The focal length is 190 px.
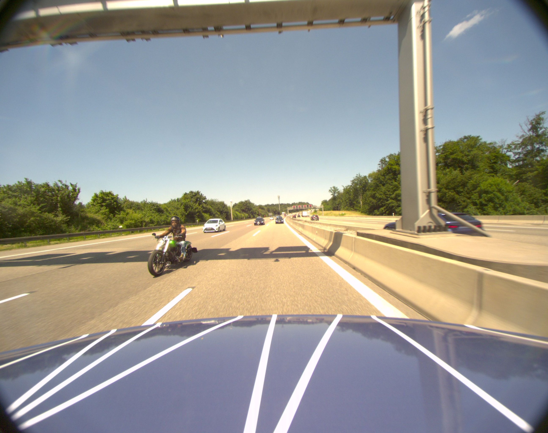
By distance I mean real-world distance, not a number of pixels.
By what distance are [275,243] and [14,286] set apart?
966 cm

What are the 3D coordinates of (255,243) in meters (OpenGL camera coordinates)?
(-1.21, -1.56, -12.03)

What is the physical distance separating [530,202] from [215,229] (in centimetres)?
6793

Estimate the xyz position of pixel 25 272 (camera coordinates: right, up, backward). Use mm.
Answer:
(-8630, -1865, -6642)

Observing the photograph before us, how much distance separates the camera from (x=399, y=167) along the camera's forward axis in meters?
73.4

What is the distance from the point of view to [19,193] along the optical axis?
18983 millimetres

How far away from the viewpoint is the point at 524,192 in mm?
43943

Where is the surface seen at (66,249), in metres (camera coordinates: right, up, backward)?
(-13.02, -1.93, -11.98)

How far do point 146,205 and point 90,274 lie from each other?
35.7 m

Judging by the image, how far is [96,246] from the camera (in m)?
12.9

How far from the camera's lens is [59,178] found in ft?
68.6

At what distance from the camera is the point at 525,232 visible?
17.6ft

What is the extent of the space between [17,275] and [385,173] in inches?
3561

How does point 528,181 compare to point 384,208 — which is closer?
point 528,181

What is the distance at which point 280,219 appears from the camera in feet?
144

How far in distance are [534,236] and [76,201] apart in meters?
35.3

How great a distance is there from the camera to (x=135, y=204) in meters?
34.2

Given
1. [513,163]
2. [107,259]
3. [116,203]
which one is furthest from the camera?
[513,163]

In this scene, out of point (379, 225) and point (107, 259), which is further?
point (379, 225)

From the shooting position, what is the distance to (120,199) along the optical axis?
3063 centimetres

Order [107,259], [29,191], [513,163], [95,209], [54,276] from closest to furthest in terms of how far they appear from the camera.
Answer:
[54,276] < [107,259] < [29,191] < [95,209] < [513,163]

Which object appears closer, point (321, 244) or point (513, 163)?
point (321, 244)

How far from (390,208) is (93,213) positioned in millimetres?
79812
